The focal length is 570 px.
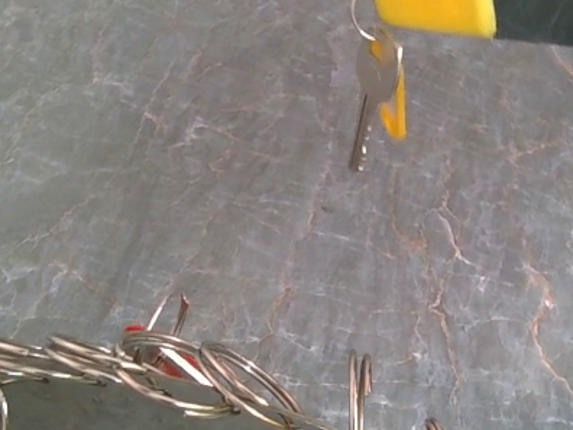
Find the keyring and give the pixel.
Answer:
[138,417]

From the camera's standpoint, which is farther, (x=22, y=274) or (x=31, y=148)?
(x=31, y=148)

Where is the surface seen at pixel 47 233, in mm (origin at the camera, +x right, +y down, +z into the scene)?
(-127, 11, 317)

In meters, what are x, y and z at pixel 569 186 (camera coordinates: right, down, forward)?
(0.219, -0.023, 0.423)

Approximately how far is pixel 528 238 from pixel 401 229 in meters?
0.096

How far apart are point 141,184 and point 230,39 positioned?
0.527 feet

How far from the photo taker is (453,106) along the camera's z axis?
45.5 centimetres

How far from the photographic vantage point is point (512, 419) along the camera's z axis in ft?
0.964

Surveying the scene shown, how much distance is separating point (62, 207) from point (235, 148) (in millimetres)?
111

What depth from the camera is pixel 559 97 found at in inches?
19.50

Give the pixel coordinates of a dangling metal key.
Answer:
(366, 106)

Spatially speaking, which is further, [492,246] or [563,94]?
[563,94]

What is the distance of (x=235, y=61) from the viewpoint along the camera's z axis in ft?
1.431

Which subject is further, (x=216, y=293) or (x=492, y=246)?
(x=492, y=246)

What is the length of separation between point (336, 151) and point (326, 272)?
0.102m

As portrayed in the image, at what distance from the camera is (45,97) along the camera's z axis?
14.89 inches

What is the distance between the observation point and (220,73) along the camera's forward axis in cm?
42.5

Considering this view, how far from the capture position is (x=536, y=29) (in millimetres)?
164

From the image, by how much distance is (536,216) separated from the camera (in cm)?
39.5
